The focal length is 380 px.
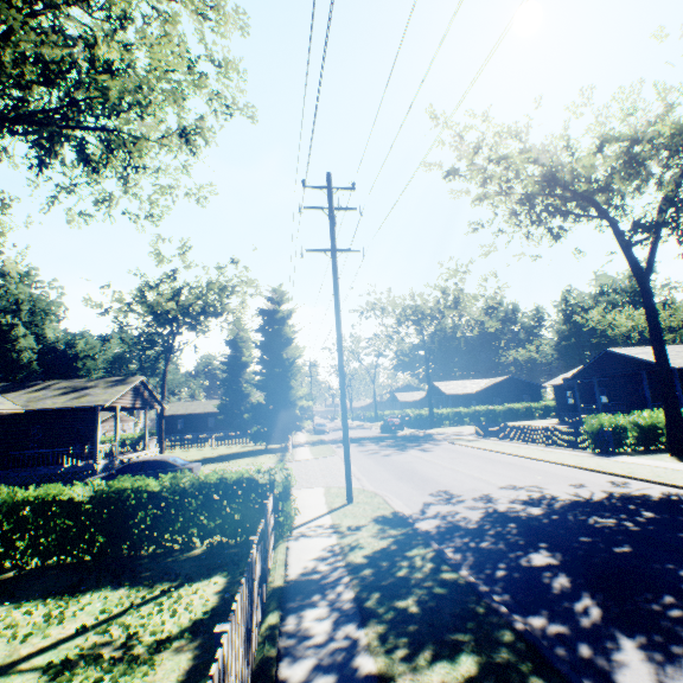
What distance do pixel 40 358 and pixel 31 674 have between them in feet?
202

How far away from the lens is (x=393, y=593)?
6.14 meters

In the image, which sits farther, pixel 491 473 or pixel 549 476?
pixel 491 473

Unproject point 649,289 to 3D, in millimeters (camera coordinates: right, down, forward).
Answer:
(15274, -2538, 18344)

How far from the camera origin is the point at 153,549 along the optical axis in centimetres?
896

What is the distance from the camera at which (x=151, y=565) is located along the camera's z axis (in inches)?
338

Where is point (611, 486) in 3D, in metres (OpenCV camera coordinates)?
(9.03, 4.86, 12.30)

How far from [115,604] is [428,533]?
6654 millimetres

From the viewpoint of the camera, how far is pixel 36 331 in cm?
5065

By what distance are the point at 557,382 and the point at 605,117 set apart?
3070 cm

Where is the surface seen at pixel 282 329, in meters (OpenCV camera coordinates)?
(-5.84, -1.21, 38.55)

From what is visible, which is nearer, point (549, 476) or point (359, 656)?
point (359, 656)

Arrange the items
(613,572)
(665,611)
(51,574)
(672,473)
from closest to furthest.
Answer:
(665,611), (613,572), (51,574), (672,473)

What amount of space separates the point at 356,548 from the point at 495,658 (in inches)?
168

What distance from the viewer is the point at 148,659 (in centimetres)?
504

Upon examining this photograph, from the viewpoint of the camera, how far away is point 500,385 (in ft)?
192

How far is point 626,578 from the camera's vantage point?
6183 millimetres

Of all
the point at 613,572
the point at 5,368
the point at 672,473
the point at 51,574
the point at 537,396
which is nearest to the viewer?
the point at 613,572

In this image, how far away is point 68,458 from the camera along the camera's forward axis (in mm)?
28544

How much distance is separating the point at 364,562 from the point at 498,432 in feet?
80.3

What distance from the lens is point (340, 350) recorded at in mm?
13261

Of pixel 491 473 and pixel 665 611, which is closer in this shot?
pixel 665 611

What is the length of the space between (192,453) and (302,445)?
430 inches
